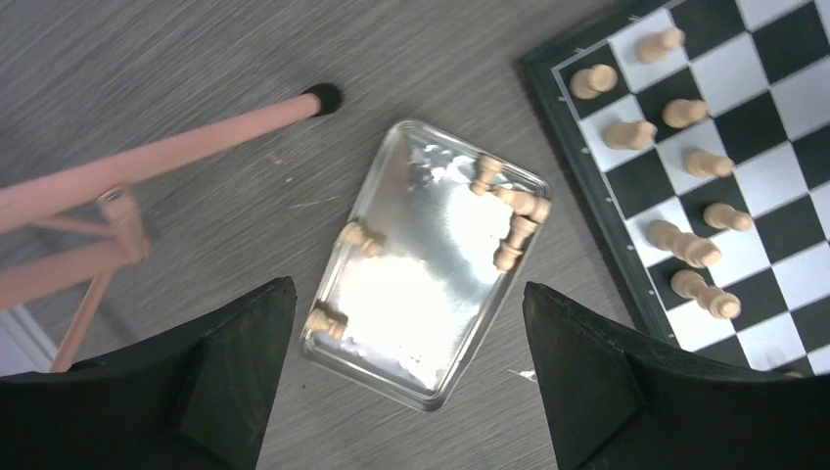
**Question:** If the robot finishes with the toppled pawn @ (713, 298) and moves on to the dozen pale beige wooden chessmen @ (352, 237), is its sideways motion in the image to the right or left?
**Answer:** left

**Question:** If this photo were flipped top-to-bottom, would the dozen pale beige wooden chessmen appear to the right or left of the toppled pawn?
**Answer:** left

